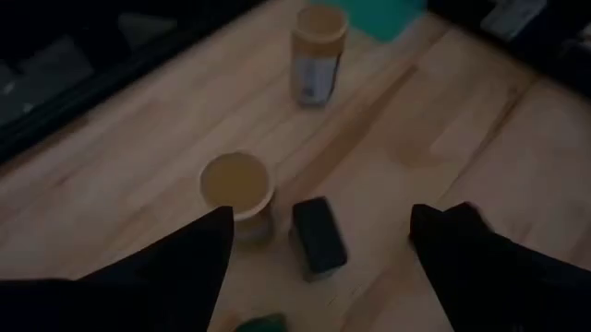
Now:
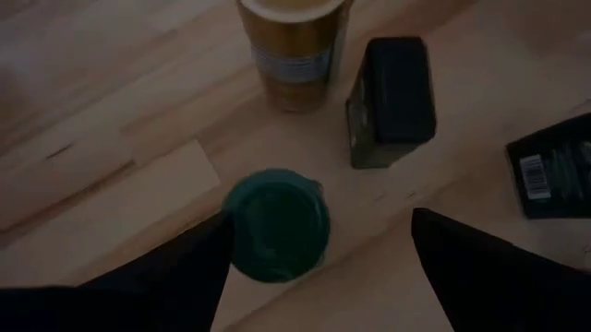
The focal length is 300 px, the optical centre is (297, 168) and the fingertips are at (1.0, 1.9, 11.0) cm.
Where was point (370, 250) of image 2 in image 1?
out of view
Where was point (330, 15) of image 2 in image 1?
[265, 206]
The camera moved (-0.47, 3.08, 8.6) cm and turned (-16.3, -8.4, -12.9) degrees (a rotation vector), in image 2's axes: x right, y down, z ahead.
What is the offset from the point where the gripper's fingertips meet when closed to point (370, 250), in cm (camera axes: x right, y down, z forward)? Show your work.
Match in image 1: out of view, so can't triangulate
Depth by eye ≈ 21.9 cm
Right of the camera = (x − centre x) × depth / focal length = (370 − 297) × 21.9 / 300 = 5.3 cm
Down from the camera = (y − centre y) × depth / focal length = (250 − 168) × 21.9 / 300 = 6.0 cm
From the fingertips = (right, down, depth) − fingertips = (5.3, 6.0, 21.9) − (1.0, 1.9, 11.0) = (4.3, 4.1, 10.9) cm
Would closing now pinch that exact spot? no
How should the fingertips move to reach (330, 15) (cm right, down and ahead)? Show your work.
Match in image 1: (265, 206)
Lens distortion: small
Without the rotation = (265, 206) rotated by (16.3, 8.4, 12.9) degrees = (311, 117)
Disparity in y = 117 − 15 = 102 px
Pixels from centre = 117 − 168 = -51 px
Depth = (focal length × move down − pixels from centre × move ahead) / disparity = (300 × 3.08 − (-51) × 8.6) / 102 = (924 − (-438.6)) / 102 = 1362.6 / 102 = 13.4 cm
Right of the camera = (x − centre x) × depth / focal length = (330 − 297) × 13.4 / 300 = 1.5 cm
Down from the camera = (y − centre y) × depth / focal length = (15 − 168) × 13.4 / 300 = -6.8 cm
From the fingertips = (right, down, depth) − fingertips = (1.5, -6.8, 13.4) − (1.0, 1.9, 11.0) = (0.5, -8.7, 2.4) cm
Would closing now pinch that exact spot? no
